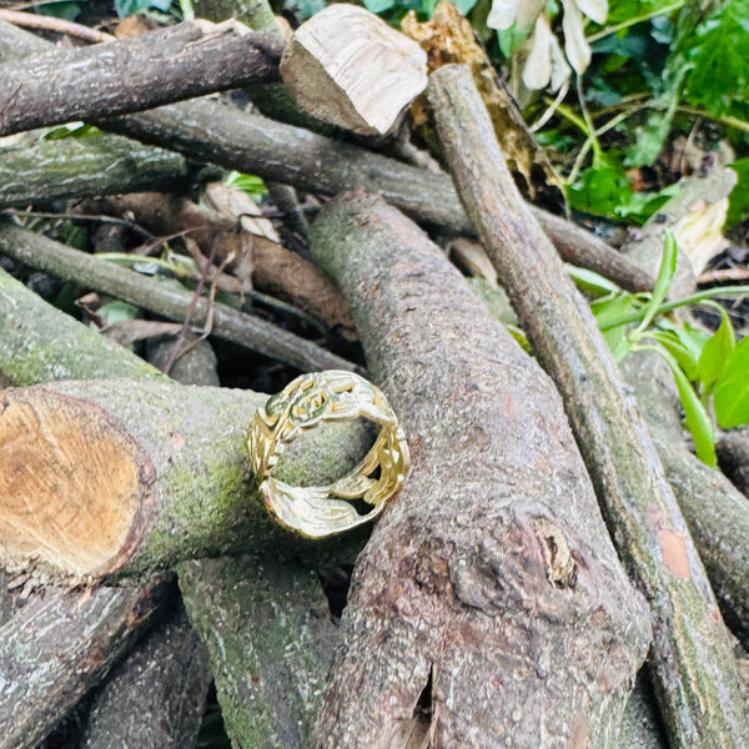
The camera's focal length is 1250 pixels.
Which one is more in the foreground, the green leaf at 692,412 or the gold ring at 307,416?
the gold ring
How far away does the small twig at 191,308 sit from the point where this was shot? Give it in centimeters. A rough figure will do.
27 cm
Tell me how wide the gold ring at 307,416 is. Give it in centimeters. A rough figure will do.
2 cm
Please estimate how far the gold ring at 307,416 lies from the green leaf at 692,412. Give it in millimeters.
96 mm
